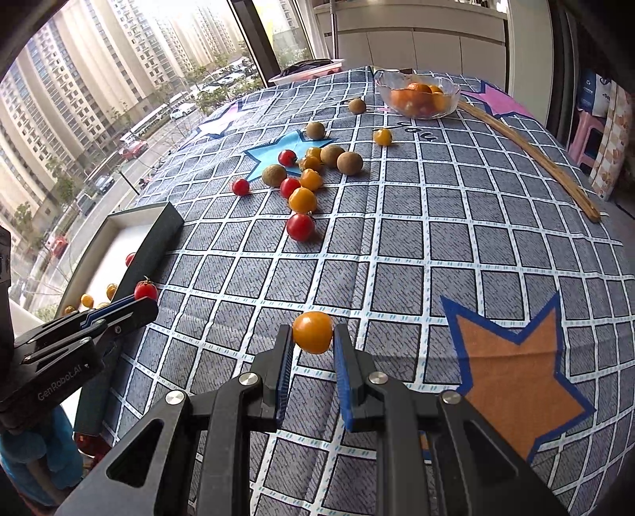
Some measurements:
For this image, determine the depth of point x=228, y=228. Roughly is fine. Answer in a sentence.
Point x=228, y=228 sits about 9 inches away.

Can you tell how far point x=493, y=379 is from the camera? Roughly is fine. Tell me briefly.
Somewhere near 4 inches.

How long would a straight line from point x=265, y=380 to point x=141, y=220 be? Roughly is fine. Tell me briefly.
Straight line: 13 inches.

Please verify whether the lens is less than 10 inches from point x=311, y=314.
Yes.

How far into the scene is point x=265, y=380, counting from the camera? Roughly is fine. Answer in a sentence.
The depth is 3 inches.

10 inches: is point x=312, y=106 farther than that from the camera?
Yes.

